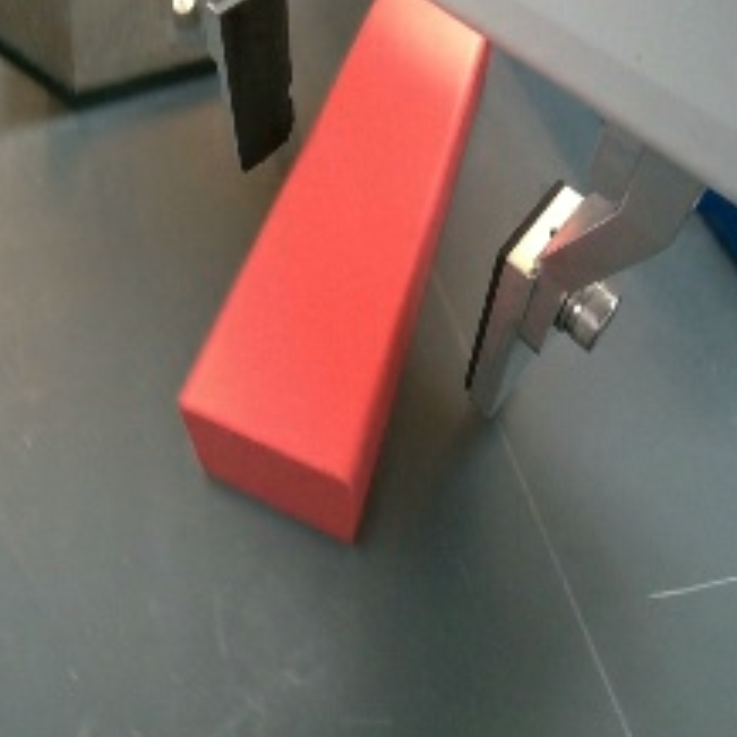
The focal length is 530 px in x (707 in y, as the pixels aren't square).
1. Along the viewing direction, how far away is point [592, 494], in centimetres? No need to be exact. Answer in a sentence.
The distance between the lens and point [592, 494] is 13 centimetres.
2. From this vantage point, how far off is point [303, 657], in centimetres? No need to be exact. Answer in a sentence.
Point [303, 657] sits 11 centimetres from the camera.
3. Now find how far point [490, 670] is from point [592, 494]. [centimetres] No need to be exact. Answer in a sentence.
The vector from point [592, 494] to point [490, 670] has a length of 4 centimetres.
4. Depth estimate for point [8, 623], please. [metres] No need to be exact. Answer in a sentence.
The camera is separated from point [8, 623] by 0.12 metres.
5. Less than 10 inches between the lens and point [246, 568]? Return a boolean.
true
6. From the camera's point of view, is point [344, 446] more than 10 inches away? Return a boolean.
false
